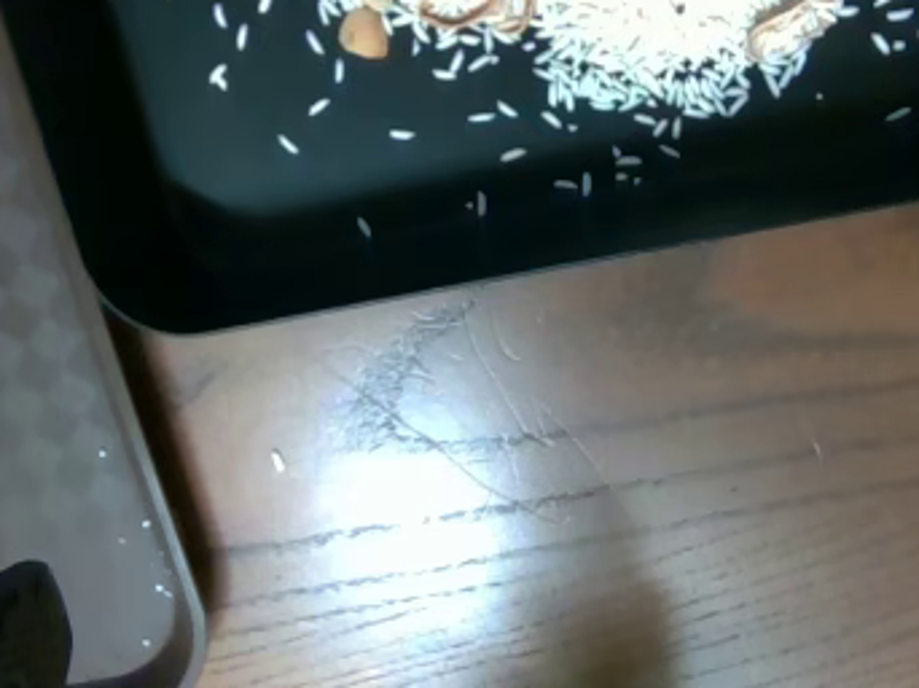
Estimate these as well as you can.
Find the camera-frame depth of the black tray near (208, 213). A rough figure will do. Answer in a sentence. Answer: Along the camera's viewing axis, the black tray is 25 cm out.
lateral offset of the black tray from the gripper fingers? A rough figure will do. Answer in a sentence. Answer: The side-to-side move that centers the gripper on the black tray is 8 cm to the left.
